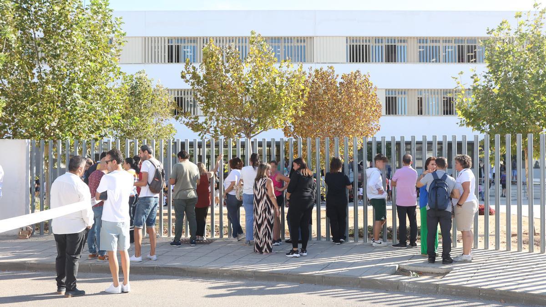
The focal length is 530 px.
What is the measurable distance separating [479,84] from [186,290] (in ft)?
31.0

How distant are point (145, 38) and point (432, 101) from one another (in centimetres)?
1877

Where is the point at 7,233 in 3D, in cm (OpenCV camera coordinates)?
(-582, 176, 1157)

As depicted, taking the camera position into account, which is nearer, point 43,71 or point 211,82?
point 43,71

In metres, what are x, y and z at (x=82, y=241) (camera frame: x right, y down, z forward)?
(-2.47, 1.14, 6.82)

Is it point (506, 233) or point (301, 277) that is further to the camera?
point (506, 233)

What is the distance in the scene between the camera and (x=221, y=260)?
883 centimetres

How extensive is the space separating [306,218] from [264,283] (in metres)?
1.76

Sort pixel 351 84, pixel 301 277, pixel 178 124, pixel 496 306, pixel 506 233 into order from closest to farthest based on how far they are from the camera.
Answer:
pixel 496 306
pixel 301 277
pixel 506 233
pixel 351 84
pixel 178 124

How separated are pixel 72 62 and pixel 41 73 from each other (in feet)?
2.75

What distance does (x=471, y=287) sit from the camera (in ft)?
22.5

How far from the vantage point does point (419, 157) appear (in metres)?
28.7

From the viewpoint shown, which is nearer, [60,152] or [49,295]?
[49,295]

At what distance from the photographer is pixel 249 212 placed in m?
10.2

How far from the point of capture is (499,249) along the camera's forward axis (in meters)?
9.84

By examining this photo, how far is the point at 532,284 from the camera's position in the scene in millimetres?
7004

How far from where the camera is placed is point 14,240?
11031mm

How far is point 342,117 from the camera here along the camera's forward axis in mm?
22203

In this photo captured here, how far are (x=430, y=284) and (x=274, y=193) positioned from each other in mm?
3309

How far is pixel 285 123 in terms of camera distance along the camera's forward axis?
18500 mm

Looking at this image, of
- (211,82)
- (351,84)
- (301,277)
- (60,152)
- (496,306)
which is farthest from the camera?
(351,84)

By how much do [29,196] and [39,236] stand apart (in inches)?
38.0

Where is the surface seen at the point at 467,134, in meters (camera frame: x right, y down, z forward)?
(12.25, -1.20, 33.09)
